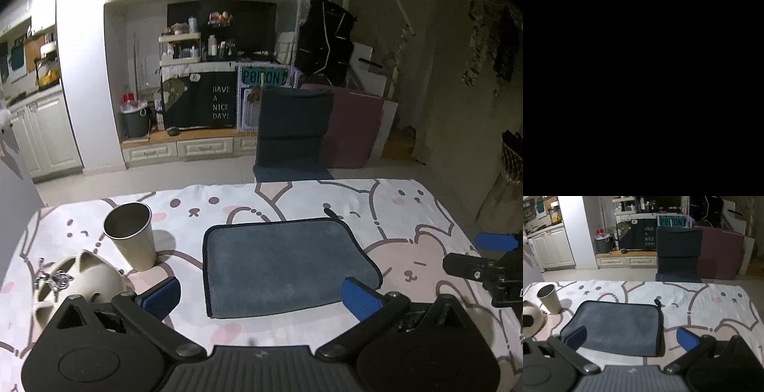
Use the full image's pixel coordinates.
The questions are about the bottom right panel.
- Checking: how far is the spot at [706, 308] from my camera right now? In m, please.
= 0.46
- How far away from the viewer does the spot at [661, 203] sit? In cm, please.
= 184
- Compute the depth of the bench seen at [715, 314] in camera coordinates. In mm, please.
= 432
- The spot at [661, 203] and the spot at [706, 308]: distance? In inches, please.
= 79
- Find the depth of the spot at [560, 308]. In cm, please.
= 48
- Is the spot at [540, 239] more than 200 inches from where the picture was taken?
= Nope.
